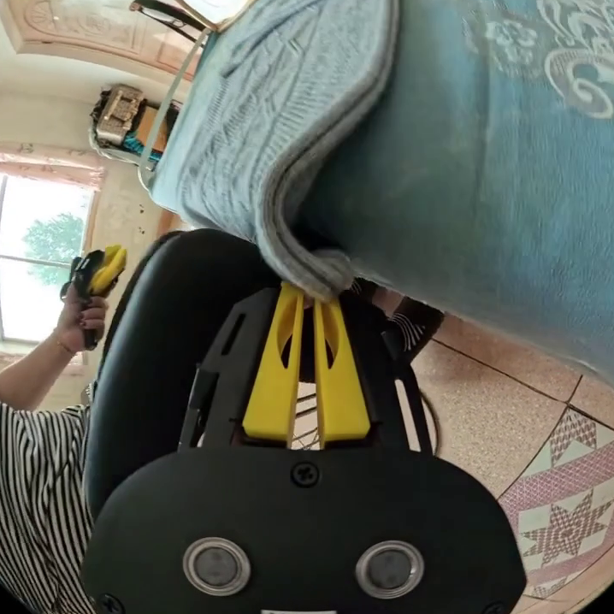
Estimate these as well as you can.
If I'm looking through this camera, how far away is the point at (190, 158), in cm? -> The point at (190, 158) sits about 38.5 cm away.
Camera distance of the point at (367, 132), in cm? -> Roughly 11.3 cm from the viewpoint.
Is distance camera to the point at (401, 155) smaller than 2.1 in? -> No
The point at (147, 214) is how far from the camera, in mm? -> About 2474 mm from the camera.
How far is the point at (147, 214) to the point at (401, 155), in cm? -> Straight line: 332.4 cm.
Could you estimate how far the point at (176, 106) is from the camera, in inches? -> Approximately 61.0 in.
